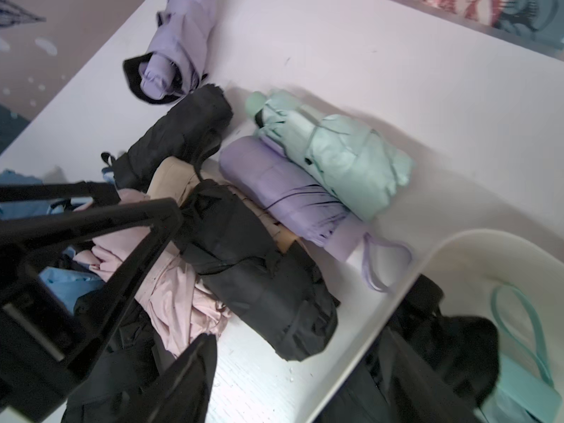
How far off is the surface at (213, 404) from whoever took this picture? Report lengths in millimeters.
Roughly 233 millimeters.

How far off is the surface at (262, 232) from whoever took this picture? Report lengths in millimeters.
Roughly 203 millimeters.

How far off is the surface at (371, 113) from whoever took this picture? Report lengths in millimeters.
Roughly 282 millimeters.

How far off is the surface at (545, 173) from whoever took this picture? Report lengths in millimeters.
Roughly 227 millimeters.

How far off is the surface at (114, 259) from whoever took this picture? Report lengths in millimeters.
Roughly 229 millimeters.

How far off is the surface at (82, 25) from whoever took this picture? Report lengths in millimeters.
Roughly 431 millimeters.

